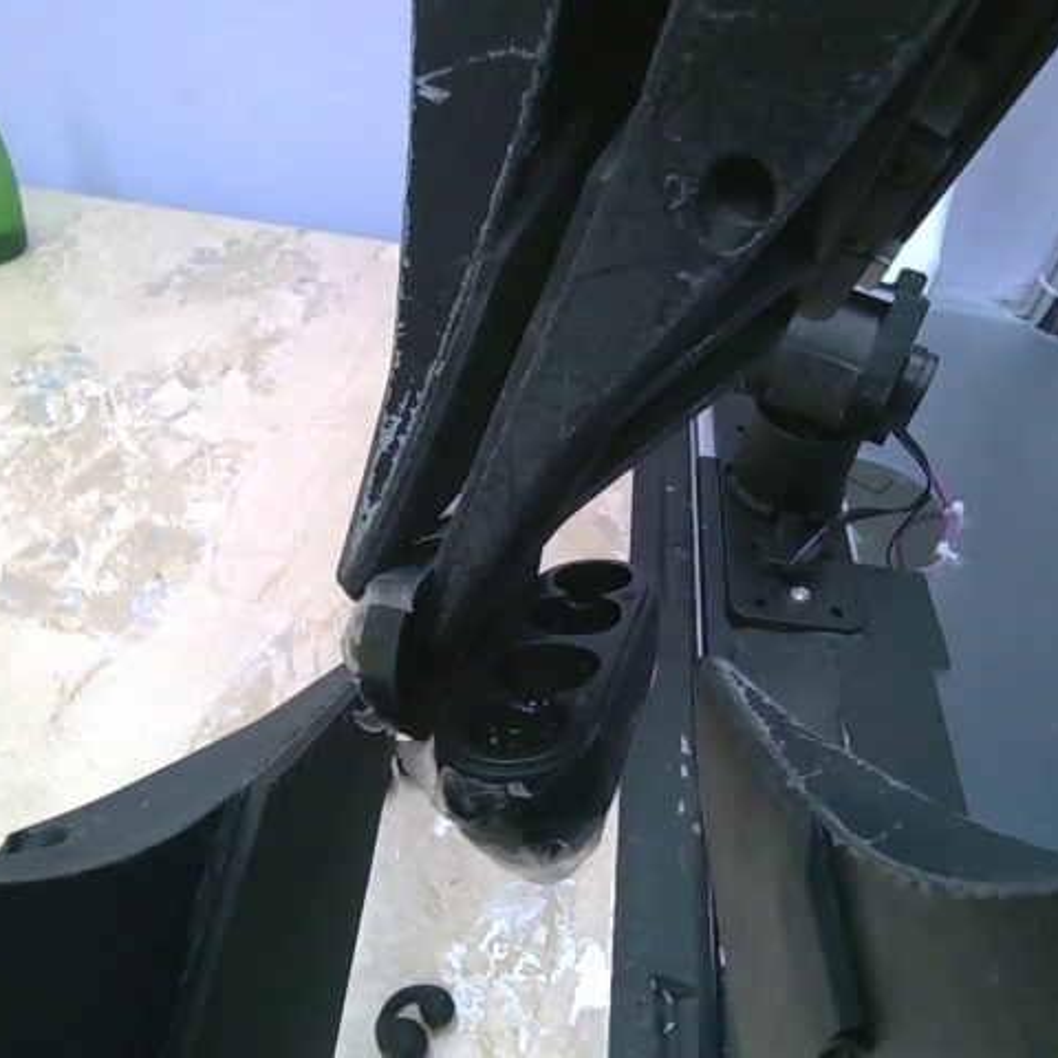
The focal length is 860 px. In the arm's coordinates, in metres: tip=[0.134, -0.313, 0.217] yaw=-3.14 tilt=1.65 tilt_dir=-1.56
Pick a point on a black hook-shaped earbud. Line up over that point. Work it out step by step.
Black hook-shaped earbud: at (411, 1019)
Where the gripper would land: (541, 677)
Gap right in the picture ≈ -0.031 m
Gap up in the picture ≈ 0.004 m
Picture right, in the arm's axes = (cos(yaw), sin(yaw)) = (cos(-3.14), sin(-3.14)) = (-1.000, -0.002)
Picture up, in the arm's axes = (-sin(yaw), cos(yaw)) = (0.002, -1.000)
Move = gap right × picture right + gap up × picture up = -0.031 × (-1.000, -0.002) + 0.004 × (0.002, -1.000) = (0.031, -0.004) m
Target = tip + move = (0.134, -0.313) + (0.031, -0.004) = (0.165, -0.317) m
Distance to move = √(0.031² + (-0.004)²) = 0.031 m
Already lined up (within 0.02 m)? 0.031 ≥ 0.02, so no
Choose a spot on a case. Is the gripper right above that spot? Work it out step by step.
Case: at (543, 682)
Where the gripper would land: (541, 677)
Gap right in the picture ≈ -0.001 m
Gap up in the picture ≈ -0.012 m
Picture right, in the arm's axes = (cos(yaw), sin(yaw)) = (cos(-3.14), sin(-3.14)) = (-1.000, -0.002)
Picture up, in the arm's axes = (-sin(yaw), cos(yaw)) = (0.002, -1.000)
Move = gap right × picture right + gap up × picture up = -0.001 × (-1.000, -0.002) + (-0.012) × (0.002, -1.000) = (0.001, 0.012) m
Target = tip + move = (0.134, -0.313) + (0.001, 0.012) = (0.135, -0.301) m
Distance to move = √(0.001² + 0.012²) = 0.012 m
Lined up (within 0.02 m)? 0.012 < 0.02, so yes
